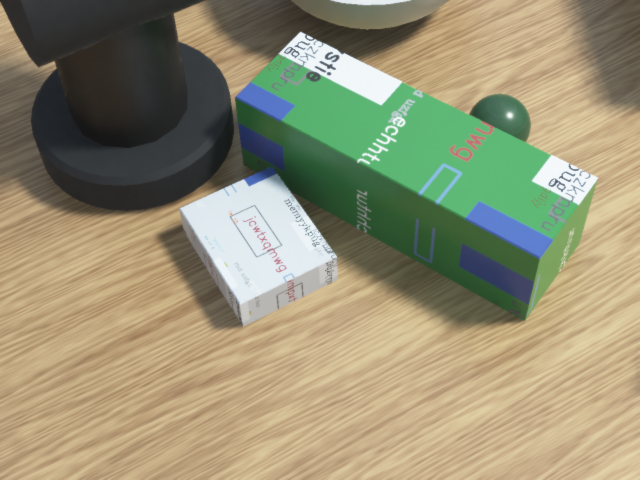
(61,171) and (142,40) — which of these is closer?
(142,40)

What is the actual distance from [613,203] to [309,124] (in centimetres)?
21.1

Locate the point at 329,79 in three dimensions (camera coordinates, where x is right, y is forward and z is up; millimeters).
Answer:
(6, 717, 103)

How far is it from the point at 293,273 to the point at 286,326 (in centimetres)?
3.5

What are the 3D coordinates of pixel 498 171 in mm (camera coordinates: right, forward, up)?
(107, 670, 41)

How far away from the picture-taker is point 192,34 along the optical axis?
33.16 inches

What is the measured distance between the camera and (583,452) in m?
0.639

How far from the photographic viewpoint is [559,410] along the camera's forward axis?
2.149 feet

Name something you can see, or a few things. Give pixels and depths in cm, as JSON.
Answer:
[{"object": "box", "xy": [259, 245], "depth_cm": 69.5}]

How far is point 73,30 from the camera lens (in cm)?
61.9

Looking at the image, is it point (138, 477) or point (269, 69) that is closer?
point (138, 477)

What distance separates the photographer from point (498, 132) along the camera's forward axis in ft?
2.256

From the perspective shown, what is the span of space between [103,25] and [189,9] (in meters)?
0.236

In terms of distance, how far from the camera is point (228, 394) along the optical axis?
26.25 inches

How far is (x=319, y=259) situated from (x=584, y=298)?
0.549ft

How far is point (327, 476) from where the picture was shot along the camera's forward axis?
2.084 feet

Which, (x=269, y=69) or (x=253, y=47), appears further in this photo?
(x=253, y=47)

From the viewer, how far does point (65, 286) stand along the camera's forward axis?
714 millimetres
